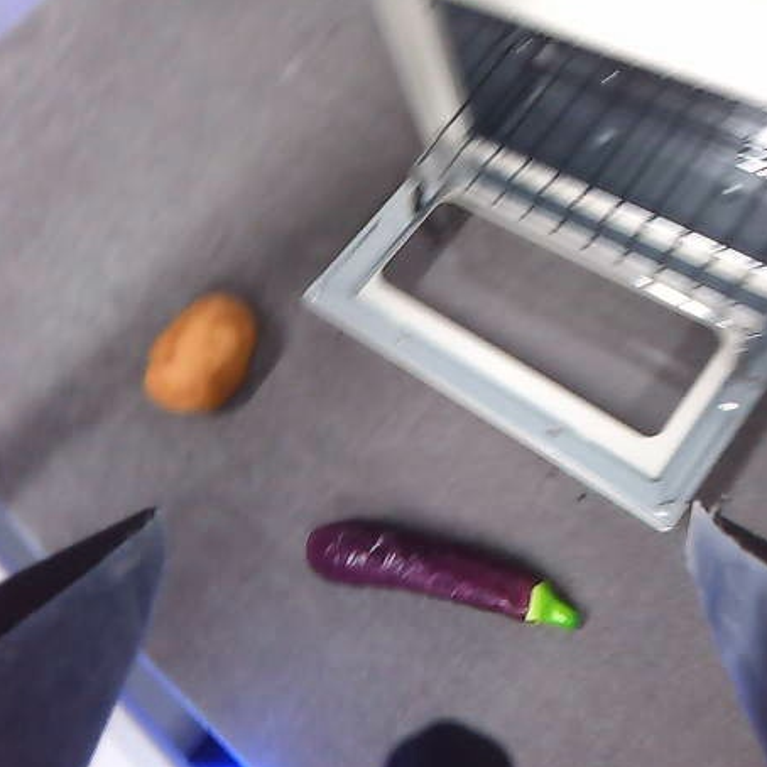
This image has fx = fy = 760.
how much to nudge the hand left or right for the potato
Measure in inches. Answer in a sentence.
It's 6.5 inches to the left.
On the wrist camera, does the arm need to shift up or down to be pointed dead at the eggplant? Tell me briefly.
Down, in its own frame.
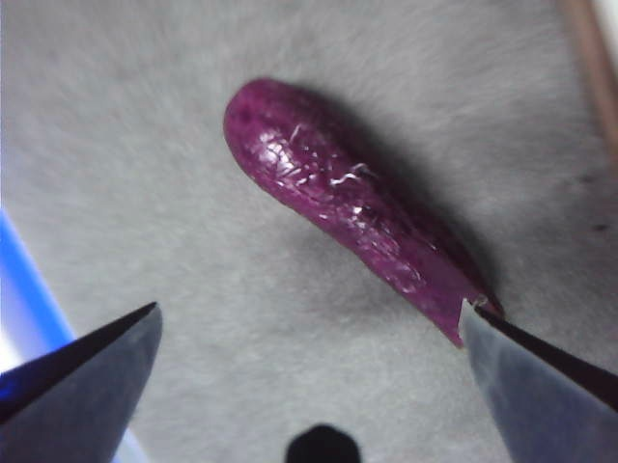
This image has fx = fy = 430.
how much to nudge the hand left or right for the eggplant seen at [358, 207]
Measure in inches. Answer in a sentence.
It's 0.6 inches to the right.
On the wrist camera, does the arm need to shift up or down to be pointed dead at the eggplant seen at [358, 207]? Tell me briefly.
Up, in its own frame.
